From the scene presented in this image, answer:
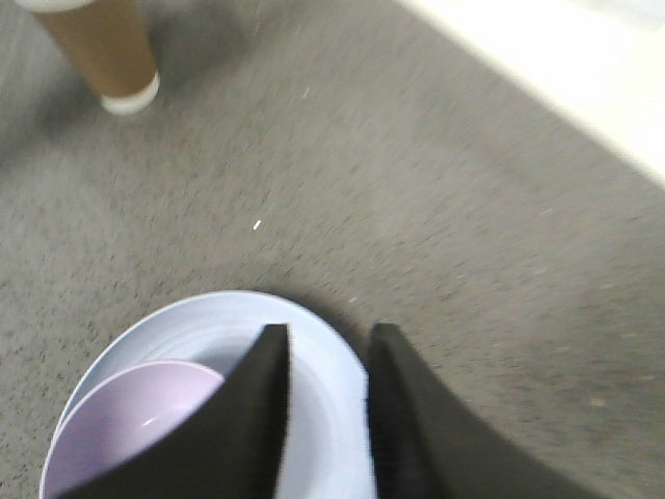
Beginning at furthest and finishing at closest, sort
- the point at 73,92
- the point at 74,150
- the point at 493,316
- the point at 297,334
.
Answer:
1. the point at 73,92
2. the point at 74,150
3. the point at 493,316
4. the point at 297,334

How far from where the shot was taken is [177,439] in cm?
7.4

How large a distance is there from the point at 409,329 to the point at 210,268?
0.170 metres

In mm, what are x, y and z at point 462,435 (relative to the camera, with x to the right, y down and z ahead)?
(22, 34, 88)

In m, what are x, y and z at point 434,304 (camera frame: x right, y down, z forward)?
(0.079, 0.054, 0.411)

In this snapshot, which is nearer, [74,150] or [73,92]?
[74,150]

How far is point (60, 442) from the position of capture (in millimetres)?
308

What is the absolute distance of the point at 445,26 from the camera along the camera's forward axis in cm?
52.3

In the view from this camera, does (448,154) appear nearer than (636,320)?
No

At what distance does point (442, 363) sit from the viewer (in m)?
0.381

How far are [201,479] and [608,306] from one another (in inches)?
16.14

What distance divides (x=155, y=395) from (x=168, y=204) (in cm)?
17.9

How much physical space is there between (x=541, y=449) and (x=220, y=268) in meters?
0.272

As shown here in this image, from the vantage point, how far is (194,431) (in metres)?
0.087

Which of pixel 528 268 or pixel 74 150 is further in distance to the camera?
pixel 74 150

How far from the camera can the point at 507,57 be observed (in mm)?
491

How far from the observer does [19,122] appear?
19.72 inches

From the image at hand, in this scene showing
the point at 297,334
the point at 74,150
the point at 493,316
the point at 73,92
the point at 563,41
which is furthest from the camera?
the point at 73,92

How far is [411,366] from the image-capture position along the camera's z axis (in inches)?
4.27

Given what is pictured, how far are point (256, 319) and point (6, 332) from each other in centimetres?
19.6

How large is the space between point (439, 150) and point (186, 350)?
0.286m

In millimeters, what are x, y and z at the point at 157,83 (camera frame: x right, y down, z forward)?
(-181, -156, 521)

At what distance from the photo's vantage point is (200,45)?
553 millimetres
